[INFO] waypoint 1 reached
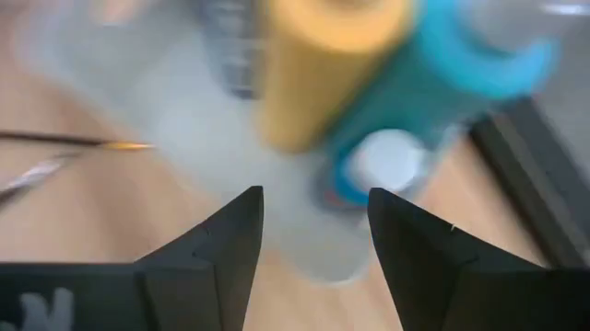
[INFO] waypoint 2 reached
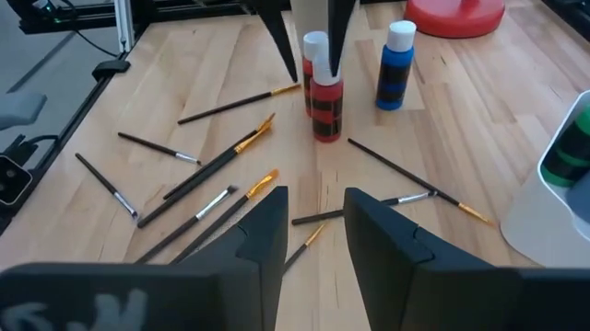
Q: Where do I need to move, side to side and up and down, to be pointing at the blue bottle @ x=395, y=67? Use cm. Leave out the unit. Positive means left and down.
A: (-10.1, -4.3)
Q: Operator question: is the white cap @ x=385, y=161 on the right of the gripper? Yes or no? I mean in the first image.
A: Yes.
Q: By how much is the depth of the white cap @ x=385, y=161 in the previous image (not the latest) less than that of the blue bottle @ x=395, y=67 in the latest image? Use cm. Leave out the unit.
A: 19.6
